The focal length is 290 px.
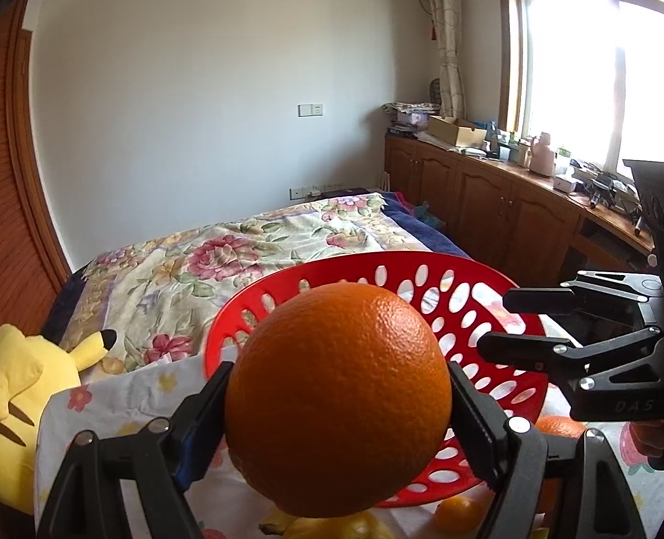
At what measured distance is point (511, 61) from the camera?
3.921 ft

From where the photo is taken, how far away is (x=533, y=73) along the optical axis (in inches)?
47.06

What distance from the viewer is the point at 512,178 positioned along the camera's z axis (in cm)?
115.6

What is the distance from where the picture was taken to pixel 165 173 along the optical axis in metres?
1.59

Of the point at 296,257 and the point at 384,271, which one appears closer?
the point at 384,271

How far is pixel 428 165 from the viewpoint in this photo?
171.1 cm

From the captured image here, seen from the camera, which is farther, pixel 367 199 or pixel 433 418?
pixel 367 199

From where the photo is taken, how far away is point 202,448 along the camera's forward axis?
69 mm

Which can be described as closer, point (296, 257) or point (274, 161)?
point (296, 257)

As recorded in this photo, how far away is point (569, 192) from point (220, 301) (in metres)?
1.46

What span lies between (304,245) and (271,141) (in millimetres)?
1094

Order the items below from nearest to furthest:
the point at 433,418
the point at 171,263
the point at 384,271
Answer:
1. the point at 433,418
2. the point at 384,271
3. the point at 171,263

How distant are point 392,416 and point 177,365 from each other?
290 mm

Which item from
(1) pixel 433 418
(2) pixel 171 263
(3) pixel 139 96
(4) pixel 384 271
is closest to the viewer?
(1) pixel 433 418

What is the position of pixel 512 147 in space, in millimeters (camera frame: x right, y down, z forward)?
(1054, -740, 1383)

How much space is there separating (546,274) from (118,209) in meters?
2.51

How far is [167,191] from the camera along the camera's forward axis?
1.65m

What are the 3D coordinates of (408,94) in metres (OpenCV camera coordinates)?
(0.579, -1.368, 1.915)

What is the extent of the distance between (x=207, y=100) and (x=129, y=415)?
1816 mm

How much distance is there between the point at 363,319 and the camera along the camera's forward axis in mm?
82

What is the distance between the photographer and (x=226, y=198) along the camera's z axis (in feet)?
6.10

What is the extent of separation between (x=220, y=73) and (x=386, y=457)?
1.97 meters

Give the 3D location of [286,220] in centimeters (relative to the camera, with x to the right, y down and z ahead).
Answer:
(-19.1, -20.7, 120.3)
